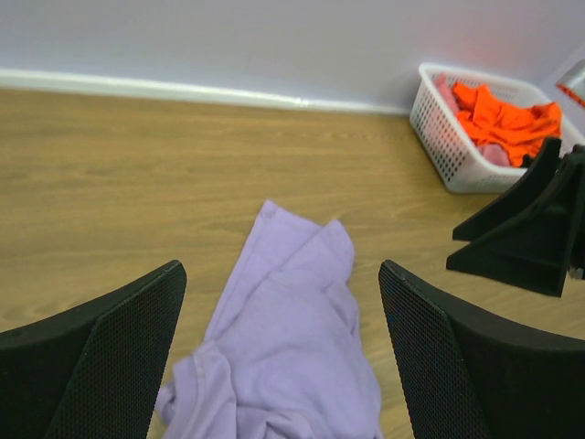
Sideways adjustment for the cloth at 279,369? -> 0.9 cm left
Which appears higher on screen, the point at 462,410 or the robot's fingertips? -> the robot's fingertips
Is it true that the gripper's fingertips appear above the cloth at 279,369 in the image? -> yes
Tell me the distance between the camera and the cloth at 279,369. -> roughly 34.2 cm
